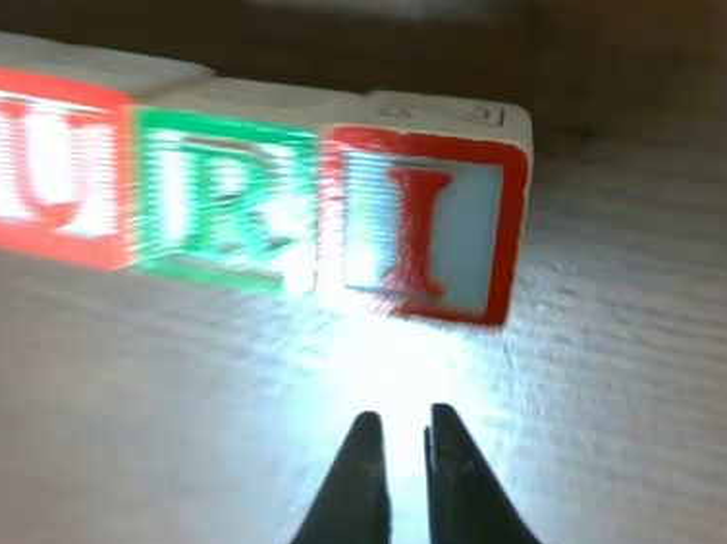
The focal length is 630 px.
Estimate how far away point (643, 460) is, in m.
0.132
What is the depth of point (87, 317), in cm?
14.8
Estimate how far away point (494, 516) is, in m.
0.063
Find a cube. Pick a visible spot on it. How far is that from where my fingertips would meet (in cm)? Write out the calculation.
Where the fingertips would meet: at (387, 464), depth ≈ 9.5 cm
Cube: at (427, 157), depth ≈ 8.6 cm
Ahead = object depth − fingertip depth = 8.6 − 9.5 = -0.9 cm
Right of the fingertips ≈ 0.5 cm
Down from the fingertips ≈ -4.5 cm
Total distance = √(ahead² + right² + down²) = √((-0.9)² + 0.5² + (-4.5)²) = 4.6 cm
